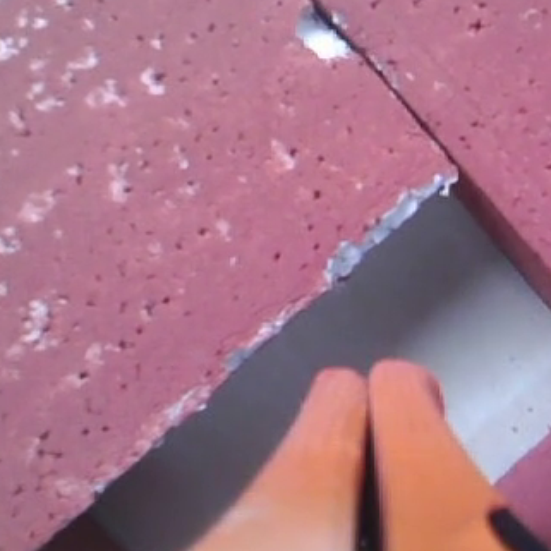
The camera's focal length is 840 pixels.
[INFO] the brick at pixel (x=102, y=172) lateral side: left
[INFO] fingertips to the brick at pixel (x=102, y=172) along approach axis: 6.0 centimetres
